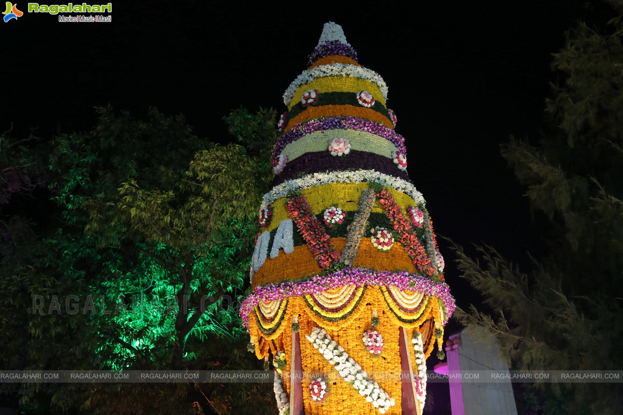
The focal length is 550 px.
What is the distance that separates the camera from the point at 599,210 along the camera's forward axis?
12.0 meters

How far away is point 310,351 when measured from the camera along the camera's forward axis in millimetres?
9219

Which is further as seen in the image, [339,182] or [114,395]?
[114,395]

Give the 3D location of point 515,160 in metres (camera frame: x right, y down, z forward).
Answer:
(5.31, -1.24, 14.44)

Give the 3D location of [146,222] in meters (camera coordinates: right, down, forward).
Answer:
(-3.96, 0.36, 13.29)

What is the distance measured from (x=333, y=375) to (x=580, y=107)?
9088 mm

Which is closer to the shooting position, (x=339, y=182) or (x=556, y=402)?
(x=339, y=182)

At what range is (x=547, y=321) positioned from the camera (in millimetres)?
12477

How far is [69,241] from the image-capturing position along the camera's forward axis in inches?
578

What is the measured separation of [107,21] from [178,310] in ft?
28.2

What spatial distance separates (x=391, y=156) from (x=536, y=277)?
236 inches

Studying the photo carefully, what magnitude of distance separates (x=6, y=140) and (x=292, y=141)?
8863mm

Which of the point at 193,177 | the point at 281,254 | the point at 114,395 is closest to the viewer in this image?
the point at 281,254

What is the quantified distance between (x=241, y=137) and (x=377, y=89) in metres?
5.37

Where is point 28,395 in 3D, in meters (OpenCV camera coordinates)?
(-5.96, 3.95, 11.66)

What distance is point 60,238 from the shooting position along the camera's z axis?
48.2 feet

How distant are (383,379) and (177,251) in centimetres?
691

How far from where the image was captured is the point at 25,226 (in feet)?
47.5

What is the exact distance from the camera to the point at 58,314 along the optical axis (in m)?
11.8

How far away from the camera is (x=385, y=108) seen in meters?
11.5

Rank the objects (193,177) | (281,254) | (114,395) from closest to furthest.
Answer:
(281,254) → (114,395) → (193,177)

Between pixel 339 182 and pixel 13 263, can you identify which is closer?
pixel 339 182

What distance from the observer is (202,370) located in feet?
42.2
